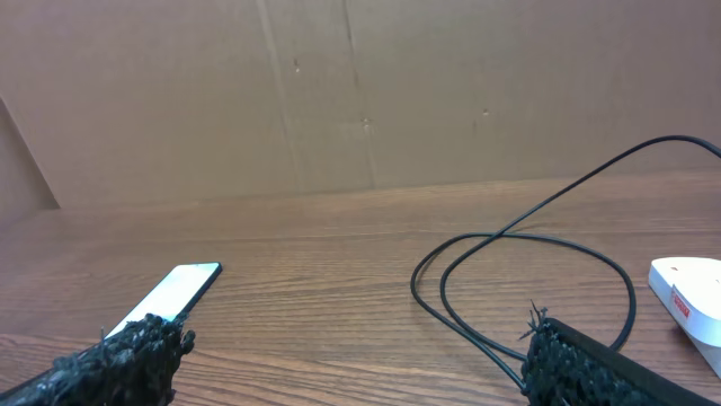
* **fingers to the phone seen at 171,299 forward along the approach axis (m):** 0.280
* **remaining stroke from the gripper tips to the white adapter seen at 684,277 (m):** 0.171
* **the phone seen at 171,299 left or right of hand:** left
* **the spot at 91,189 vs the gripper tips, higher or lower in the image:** higher
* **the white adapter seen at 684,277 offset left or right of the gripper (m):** right 0.263
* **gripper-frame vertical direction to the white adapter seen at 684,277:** down
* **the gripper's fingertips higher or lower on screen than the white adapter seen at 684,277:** lower
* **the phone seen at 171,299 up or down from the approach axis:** down
